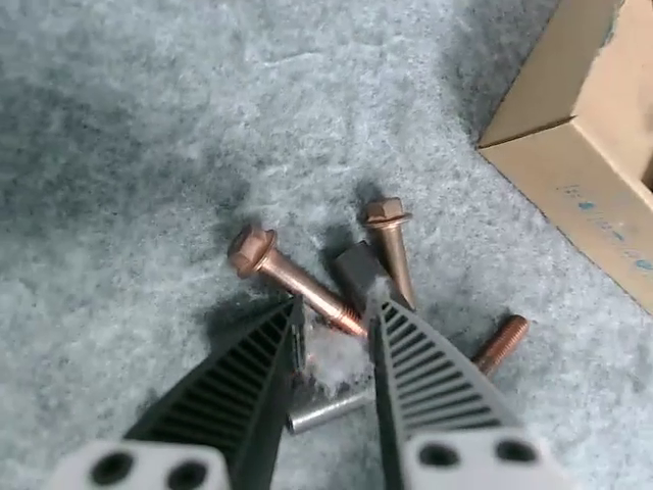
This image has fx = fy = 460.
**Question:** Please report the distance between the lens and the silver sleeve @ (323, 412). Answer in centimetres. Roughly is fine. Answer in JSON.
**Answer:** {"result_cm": 16}

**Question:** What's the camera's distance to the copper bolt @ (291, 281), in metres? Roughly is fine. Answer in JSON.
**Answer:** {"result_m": 0.17}

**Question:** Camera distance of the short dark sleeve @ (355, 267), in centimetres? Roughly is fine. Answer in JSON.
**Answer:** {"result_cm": 17}

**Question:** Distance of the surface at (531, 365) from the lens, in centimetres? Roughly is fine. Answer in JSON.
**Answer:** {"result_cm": 22}

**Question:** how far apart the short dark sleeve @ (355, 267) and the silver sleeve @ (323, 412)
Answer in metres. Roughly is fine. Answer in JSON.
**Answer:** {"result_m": 0.05}

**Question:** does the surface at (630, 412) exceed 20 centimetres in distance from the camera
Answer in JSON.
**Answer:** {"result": true}

